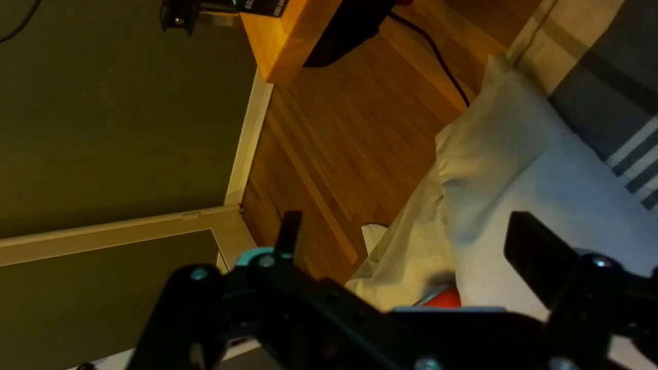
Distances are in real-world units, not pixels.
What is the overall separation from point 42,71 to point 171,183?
907 mm

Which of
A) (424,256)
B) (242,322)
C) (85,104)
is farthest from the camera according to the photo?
(85,104)

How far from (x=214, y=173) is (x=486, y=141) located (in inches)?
87.96

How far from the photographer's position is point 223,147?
2.202m

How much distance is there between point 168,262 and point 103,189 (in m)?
0.540

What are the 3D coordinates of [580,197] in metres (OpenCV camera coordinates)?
(0.138, 0.006, 0.209)

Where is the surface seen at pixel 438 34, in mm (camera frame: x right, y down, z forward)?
(296, -421, 1048)

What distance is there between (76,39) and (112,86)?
238 millimetres

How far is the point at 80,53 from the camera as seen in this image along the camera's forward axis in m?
1.455

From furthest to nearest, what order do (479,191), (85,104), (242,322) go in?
(85,104) → (479,191) → (242,322)

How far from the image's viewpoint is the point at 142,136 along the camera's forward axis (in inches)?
74.30

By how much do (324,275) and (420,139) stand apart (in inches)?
35.42

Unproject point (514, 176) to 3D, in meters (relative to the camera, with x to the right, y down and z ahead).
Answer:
(0.119, -0.006, 0.245)

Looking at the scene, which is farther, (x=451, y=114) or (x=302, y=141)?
(x=302, y=141)

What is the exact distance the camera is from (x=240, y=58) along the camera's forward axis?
180.4cm

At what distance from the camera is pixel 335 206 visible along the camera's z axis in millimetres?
1610

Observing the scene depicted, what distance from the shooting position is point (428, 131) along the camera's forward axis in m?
1.114

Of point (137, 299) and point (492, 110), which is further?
point (137, 299)

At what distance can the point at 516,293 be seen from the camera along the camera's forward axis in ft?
0.726

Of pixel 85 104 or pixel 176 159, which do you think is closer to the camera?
pixel 85 104

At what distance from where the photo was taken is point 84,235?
6.939 feet

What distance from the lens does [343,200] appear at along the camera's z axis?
1557mm

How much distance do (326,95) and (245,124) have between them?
734 millimetres
